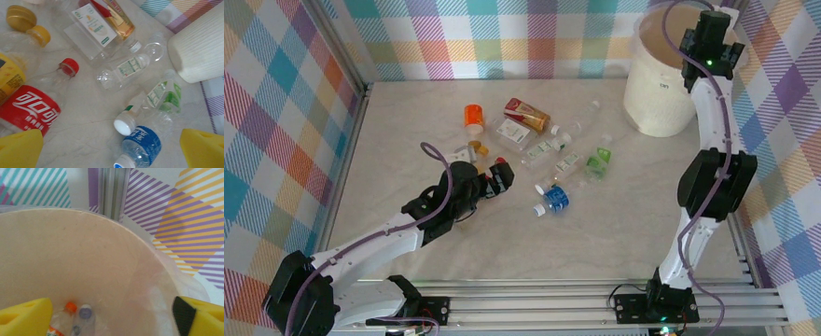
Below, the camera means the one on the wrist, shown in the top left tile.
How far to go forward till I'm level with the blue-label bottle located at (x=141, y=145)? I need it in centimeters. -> Roughly 9.6 centimeters
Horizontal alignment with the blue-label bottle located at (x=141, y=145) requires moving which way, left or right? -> Right
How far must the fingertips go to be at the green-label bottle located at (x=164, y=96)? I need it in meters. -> Roughly 0.266 meters
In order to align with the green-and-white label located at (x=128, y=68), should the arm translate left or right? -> Right
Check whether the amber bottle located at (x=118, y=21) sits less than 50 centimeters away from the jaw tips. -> Yes
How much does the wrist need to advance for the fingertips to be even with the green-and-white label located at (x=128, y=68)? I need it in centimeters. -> Roughly 19.2 centimeters
